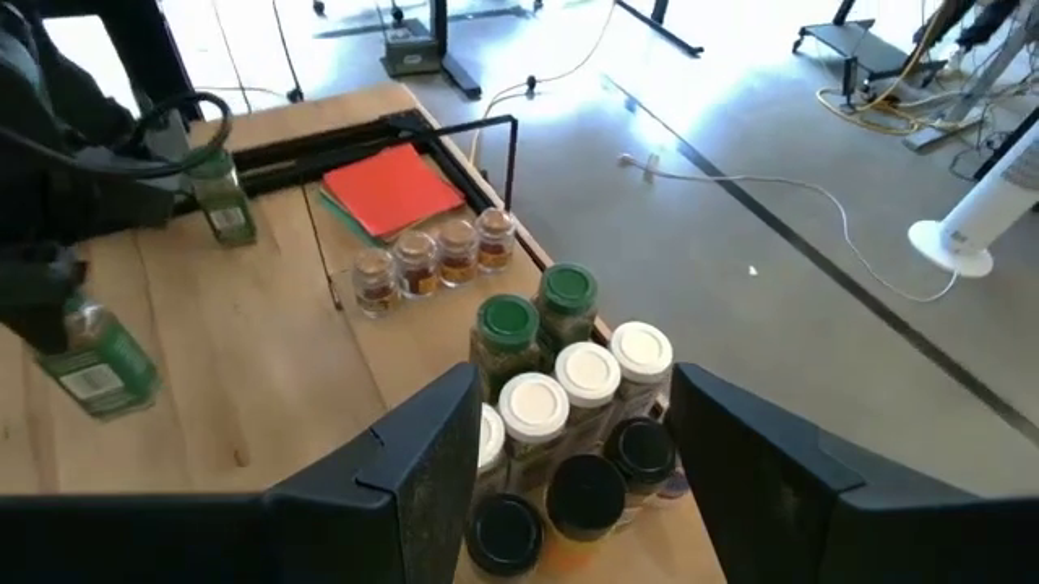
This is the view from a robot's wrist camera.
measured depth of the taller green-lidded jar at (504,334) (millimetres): 365
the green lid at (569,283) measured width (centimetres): 4.3
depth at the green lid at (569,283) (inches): 15.8
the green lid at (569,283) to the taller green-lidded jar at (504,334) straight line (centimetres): 7.0
